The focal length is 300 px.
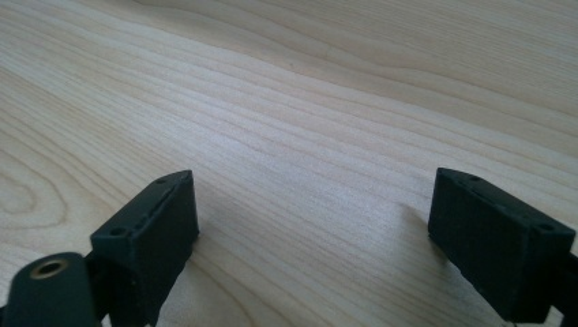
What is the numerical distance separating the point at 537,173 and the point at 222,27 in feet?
0.513

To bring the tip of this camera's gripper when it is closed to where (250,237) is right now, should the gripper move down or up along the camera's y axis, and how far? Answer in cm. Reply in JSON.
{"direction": "down", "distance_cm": 1.9}

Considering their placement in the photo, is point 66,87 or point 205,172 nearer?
point 205,172

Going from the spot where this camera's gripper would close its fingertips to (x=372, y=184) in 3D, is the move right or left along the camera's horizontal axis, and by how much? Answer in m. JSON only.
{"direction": "right", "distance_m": 0.023}

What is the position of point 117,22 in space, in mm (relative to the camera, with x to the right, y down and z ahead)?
(-91, -75, 156)

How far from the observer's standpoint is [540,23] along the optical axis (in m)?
0.157

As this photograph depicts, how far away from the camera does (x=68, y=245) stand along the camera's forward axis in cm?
10.0

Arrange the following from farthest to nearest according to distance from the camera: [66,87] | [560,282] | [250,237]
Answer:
[66,87] → [250,237] → [560,282]

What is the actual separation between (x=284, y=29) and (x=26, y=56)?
0.127 meters

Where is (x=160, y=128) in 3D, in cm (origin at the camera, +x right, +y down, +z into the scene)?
(-5.4, -1.4, 12.3)

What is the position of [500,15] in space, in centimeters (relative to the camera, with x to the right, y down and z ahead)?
(11.6, -8.0, 16.0)

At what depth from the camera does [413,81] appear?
5.38 inches

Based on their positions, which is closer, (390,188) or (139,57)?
(390,188)

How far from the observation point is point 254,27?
0.506 feet

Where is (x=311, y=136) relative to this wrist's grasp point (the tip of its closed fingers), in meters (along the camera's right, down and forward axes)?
(0.001, -0.017, 0.009)

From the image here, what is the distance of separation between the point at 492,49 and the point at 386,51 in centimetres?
5.4

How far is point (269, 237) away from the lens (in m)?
0.102

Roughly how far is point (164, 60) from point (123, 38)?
2.9cm

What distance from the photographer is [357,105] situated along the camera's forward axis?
13.0cm

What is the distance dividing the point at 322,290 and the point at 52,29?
184mm

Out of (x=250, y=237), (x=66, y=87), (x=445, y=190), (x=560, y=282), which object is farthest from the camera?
(x=66, y=87)

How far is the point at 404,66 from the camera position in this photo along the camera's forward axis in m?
0.142

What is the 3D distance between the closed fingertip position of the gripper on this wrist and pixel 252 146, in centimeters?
2.8

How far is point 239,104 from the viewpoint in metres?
0.130

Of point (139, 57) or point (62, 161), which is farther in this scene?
point (139, 57)

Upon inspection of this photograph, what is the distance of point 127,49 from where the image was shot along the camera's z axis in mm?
146

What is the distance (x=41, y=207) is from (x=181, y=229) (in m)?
0.067
